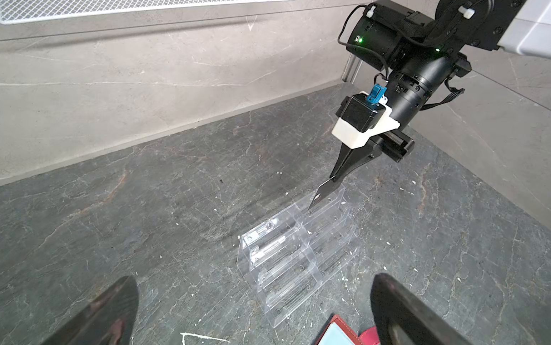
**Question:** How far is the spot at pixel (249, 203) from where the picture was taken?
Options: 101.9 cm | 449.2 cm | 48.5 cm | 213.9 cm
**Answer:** 48.5 cm

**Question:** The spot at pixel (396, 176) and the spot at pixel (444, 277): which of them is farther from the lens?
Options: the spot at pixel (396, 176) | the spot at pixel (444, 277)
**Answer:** the spot at pixel (396, 176)

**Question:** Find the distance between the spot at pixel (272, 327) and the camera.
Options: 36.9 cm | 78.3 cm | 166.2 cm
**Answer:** 36.9 cm

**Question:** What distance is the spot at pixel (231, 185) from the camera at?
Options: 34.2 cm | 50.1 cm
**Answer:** 50.1 cm

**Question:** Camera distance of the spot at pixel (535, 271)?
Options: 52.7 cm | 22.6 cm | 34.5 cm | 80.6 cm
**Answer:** 52.7 cm

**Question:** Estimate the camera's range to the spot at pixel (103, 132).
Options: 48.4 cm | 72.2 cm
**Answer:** 48.4 cm

